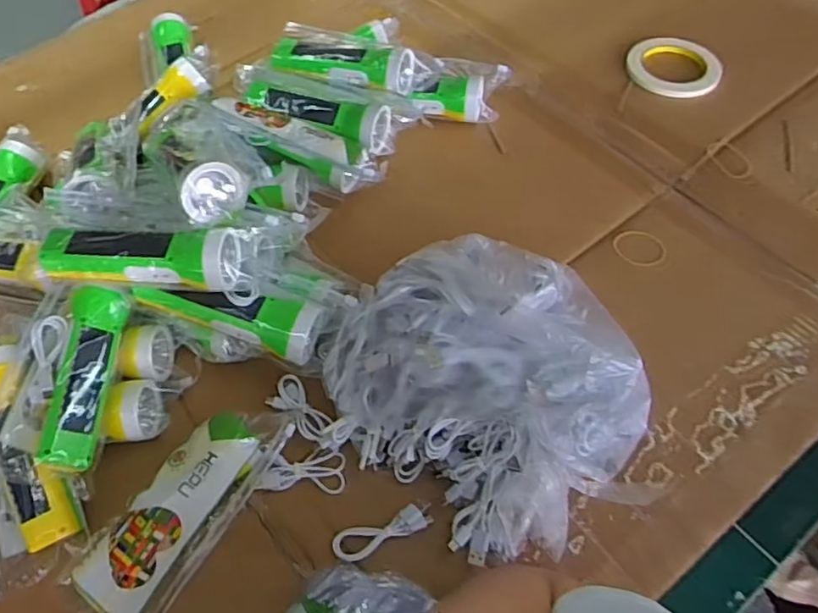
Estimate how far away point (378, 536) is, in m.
0.49
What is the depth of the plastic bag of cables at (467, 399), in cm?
49.7
